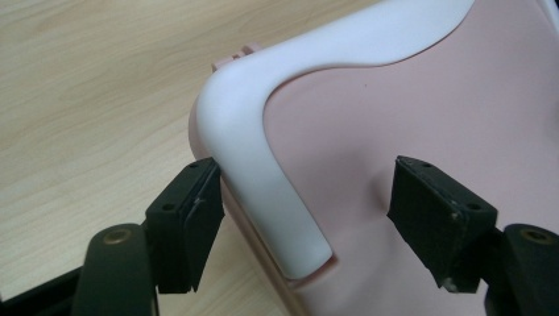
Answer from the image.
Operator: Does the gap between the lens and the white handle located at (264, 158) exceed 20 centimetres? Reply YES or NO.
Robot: NO
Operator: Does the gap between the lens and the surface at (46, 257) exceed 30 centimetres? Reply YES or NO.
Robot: NO
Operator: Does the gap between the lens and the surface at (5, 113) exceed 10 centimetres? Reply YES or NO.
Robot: YES
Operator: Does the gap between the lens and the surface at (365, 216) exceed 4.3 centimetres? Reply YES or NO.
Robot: YES
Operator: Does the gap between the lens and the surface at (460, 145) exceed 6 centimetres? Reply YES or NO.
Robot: YES
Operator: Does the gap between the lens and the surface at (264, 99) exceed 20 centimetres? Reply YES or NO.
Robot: NO
